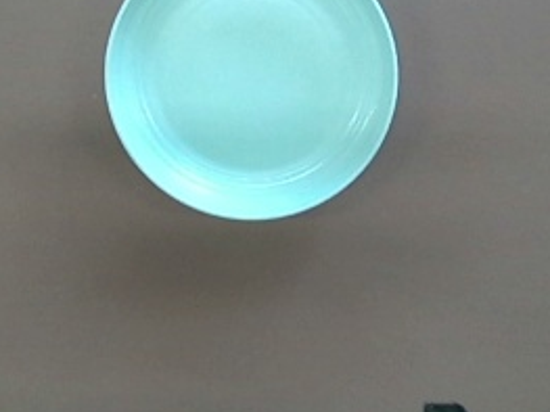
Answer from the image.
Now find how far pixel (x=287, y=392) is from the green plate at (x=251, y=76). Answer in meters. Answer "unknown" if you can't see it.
0.245 m
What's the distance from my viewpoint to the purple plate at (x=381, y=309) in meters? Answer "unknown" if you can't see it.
unknown
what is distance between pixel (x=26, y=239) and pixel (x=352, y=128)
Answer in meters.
0.253 m
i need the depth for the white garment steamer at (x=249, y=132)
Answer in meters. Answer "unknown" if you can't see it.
unknown
